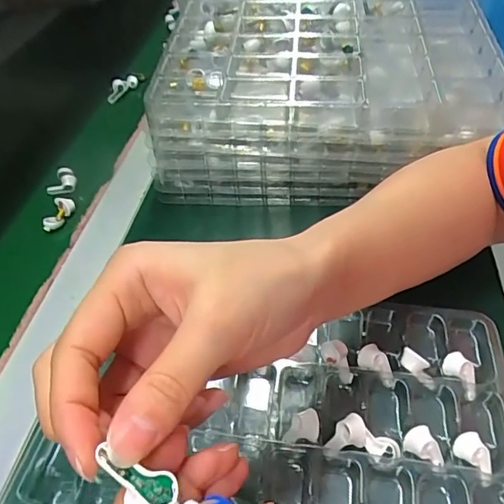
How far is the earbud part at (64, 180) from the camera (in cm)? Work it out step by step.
Opposite edges: (46, 188), (75, 188)
True size ≈ 3.0 cm
Size in the image = 75 - 46 = 29 px
Focal length ≈ 470 px
Distance = focal length · true size / size in the image = 470 · 3.0 / 29 = 48.6 cm
